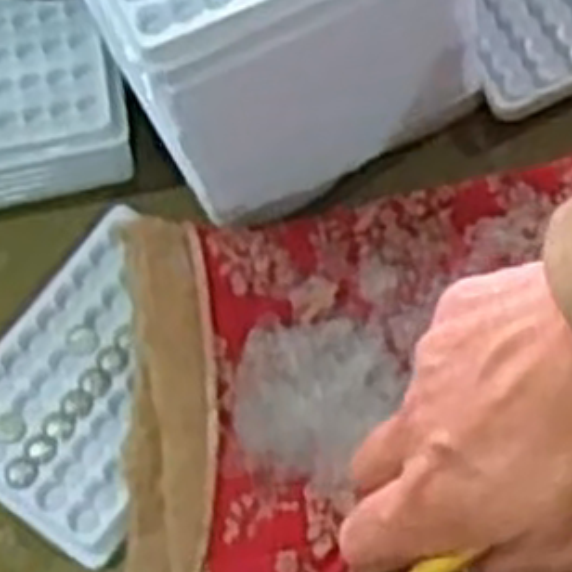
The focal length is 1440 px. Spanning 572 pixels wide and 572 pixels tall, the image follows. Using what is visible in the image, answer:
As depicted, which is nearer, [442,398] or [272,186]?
[442,398]

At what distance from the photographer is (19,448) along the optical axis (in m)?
0.57

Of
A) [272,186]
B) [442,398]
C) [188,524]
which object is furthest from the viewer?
[272,186]

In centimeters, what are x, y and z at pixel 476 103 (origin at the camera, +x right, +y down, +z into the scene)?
(8.1, -7.8, 61.2)

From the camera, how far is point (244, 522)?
53.7 cm

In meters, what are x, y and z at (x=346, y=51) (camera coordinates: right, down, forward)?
(0.022, -0.086, 0.530)

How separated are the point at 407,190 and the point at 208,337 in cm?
10.5

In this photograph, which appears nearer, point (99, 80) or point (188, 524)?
point (188, 524)

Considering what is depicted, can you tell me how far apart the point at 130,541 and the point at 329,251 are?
13.9 cm

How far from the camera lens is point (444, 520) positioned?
0.40m

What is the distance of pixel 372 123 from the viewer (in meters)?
0.59

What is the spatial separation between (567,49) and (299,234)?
144 mm

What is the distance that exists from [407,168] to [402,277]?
0.05 metres

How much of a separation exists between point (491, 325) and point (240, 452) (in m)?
0.17

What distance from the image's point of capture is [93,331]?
23.09 inches

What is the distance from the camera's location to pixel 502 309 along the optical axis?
1.320 ft

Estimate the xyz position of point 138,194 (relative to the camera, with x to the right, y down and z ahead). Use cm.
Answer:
(-6.3, -3.9, 62.1)

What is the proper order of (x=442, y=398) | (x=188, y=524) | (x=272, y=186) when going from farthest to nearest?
(x=272, y=186), (x=188, y=524), (x=442, y=398)

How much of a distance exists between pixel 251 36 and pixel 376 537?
0.599 ft

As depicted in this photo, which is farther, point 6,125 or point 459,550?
point 6,125

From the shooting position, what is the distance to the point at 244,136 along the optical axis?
54.3 cm

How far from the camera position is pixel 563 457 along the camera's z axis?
372mm

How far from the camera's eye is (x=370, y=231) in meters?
0.58
